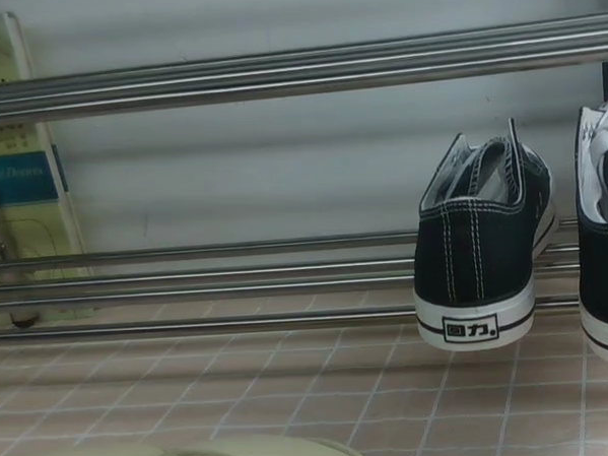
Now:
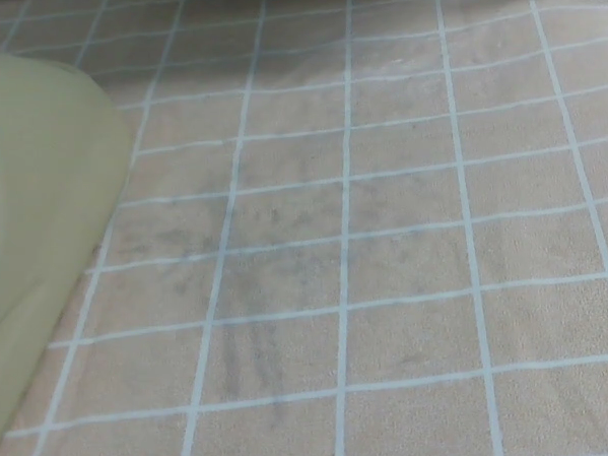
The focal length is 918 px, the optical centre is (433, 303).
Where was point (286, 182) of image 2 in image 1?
out of view
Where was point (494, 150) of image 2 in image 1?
out of view
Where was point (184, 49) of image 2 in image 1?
[438, 435]
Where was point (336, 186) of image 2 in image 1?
out of view
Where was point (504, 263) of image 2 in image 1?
out of view
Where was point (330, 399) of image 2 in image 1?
out of view
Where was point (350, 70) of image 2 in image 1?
out of view
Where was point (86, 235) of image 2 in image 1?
out of view
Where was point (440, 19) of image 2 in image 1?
out of view
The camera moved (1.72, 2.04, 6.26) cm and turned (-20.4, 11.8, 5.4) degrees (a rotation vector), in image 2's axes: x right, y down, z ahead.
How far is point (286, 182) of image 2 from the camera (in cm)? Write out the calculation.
Match in image 1: out of view, so can't triangulate
Depth by eye ≈ 39.4 cm
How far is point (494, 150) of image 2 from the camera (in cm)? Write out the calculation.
Match in image 1: out of view, so can't triangulate
Depth by eye ≈ 39.3 cm
